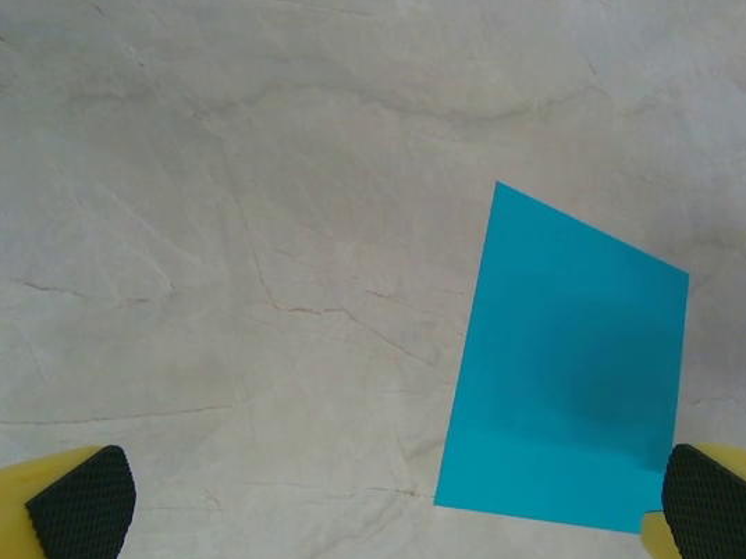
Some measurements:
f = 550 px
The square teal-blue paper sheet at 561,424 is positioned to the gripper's right.
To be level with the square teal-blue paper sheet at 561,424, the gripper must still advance 19.2 cm.
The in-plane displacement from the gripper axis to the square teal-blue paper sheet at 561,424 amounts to 10.5 cm to the right and 16.4 cm down.
